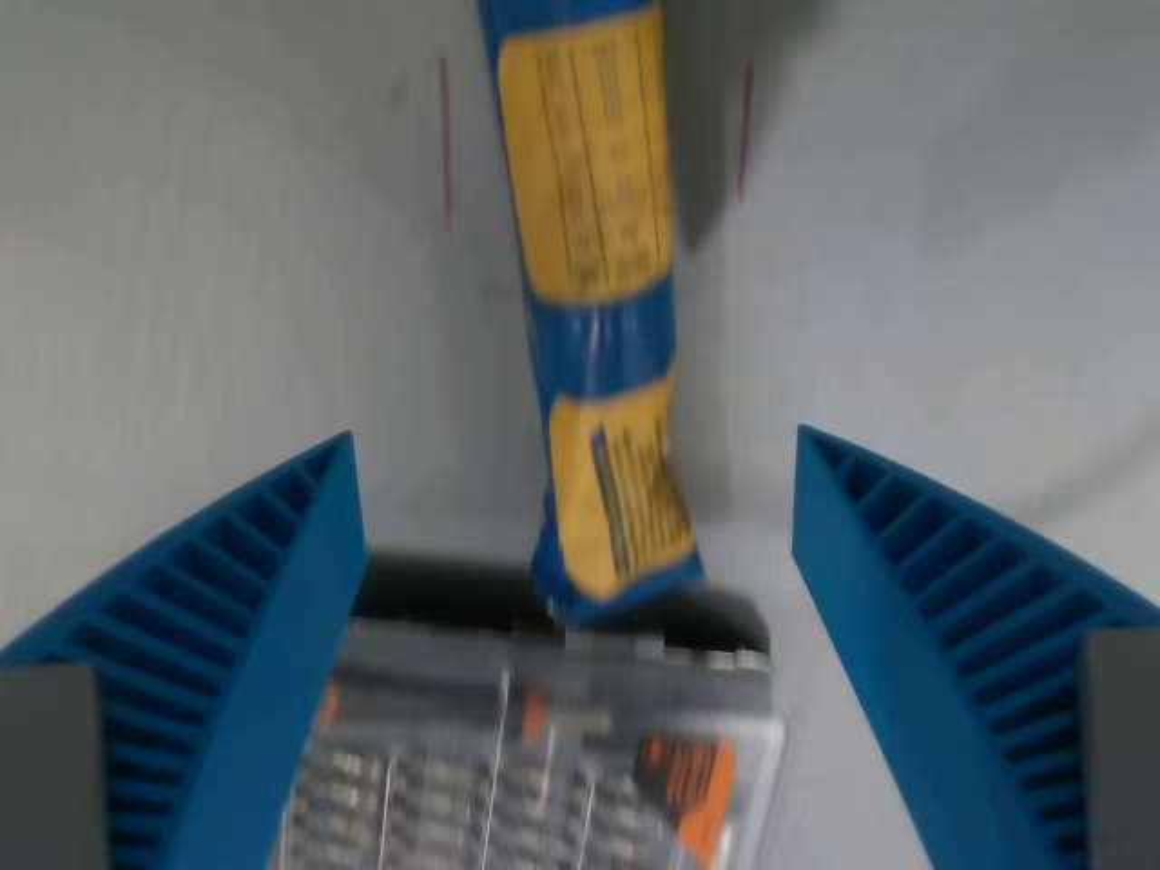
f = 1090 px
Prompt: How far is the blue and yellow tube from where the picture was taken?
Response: Close to 7.8 inches.

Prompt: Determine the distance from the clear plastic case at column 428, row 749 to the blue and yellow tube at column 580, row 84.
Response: Around 6.6 inches, point to point.

